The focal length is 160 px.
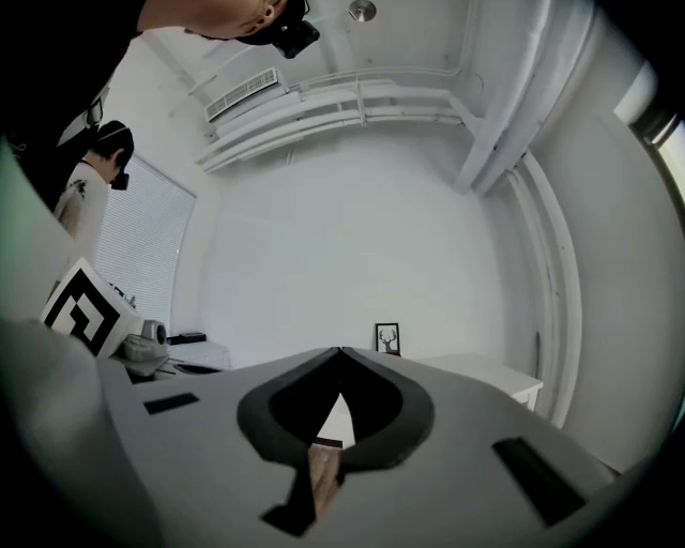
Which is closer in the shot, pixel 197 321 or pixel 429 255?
pixel 429 255

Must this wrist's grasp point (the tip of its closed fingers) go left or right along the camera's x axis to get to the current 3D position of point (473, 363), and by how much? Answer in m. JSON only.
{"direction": "right", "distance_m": 0.715}

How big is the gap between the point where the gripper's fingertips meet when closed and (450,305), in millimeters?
1115

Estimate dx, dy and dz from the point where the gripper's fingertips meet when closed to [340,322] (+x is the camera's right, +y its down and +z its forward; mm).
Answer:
(-15, 309, 960)

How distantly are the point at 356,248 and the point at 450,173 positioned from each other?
42.62 inches

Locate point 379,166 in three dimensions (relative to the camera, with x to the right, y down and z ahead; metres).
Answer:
(0.318, -0.930, 1.299)

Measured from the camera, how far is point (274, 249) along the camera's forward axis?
131.2 centimetres

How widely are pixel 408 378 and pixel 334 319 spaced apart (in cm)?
106.2

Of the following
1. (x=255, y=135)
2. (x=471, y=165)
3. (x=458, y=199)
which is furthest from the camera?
(x=255, y=135)

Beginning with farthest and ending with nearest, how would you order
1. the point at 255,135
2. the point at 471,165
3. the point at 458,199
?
1. the point at 255,135
2. the point at 458,199
3. the point at 471,165

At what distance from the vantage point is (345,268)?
3.772 ft

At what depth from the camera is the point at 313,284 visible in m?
1.171

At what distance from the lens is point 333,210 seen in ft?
4.210

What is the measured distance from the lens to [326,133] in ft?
5.141

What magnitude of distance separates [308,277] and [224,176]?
2.008m

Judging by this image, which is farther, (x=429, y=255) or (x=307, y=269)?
(x=307, y=269)

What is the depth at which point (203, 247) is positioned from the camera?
1.536m

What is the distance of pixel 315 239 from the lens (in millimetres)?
1253

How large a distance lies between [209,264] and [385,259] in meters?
1.798

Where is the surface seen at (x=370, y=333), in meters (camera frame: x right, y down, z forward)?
(0.175, 0.420, 1.013)

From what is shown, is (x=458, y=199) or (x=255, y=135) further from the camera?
(x=255, y=135)

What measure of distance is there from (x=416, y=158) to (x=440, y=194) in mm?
438

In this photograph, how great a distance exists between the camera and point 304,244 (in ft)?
4.143

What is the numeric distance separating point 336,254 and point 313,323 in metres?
0.531

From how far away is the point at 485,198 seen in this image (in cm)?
104.0

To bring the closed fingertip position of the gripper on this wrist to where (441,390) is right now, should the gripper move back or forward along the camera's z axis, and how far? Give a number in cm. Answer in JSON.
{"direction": "back", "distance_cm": 5.5}

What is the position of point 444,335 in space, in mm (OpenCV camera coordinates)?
(654, 431, 912)
